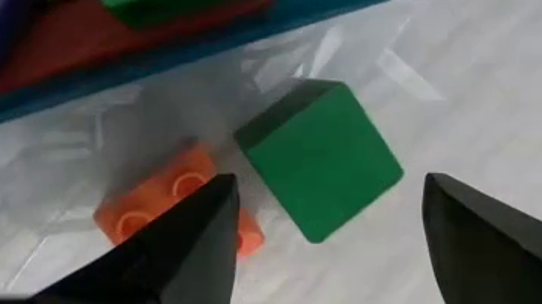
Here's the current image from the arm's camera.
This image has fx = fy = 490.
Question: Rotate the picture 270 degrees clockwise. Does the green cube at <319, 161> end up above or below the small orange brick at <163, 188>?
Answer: Above.

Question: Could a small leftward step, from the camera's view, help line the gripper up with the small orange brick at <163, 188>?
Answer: Yes.

